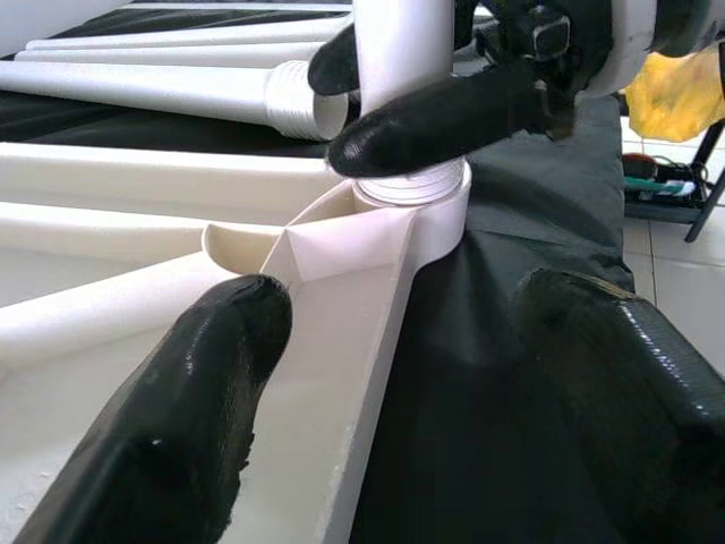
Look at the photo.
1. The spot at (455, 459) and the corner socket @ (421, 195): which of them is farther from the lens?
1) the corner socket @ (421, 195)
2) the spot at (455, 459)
1
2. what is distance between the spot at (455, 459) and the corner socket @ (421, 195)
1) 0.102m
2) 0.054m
1
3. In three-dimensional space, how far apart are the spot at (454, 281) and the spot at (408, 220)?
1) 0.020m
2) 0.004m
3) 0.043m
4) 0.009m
3
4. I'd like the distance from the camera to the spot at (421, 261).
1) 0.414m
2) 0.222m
2
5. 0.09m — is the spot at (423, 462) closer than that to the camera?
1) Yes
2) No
2
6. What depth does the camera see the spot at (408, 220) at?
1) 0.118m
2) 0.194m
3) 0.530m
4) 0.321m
2
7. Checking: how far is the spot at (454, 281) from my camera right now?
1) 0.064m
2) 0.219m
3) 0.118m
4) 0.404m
2
